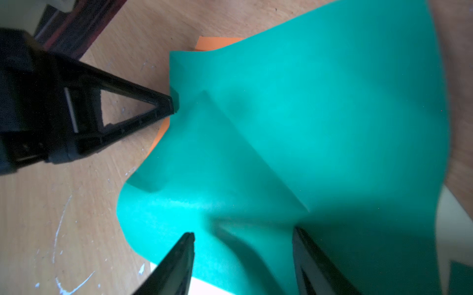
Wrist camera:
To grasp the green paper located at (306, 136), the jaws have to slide right.
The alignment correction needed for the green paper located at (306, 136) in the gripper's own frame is 0.04 m to the right and 0.05 m up.
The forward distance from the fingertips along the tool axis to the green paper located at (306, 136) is 0.03 m.
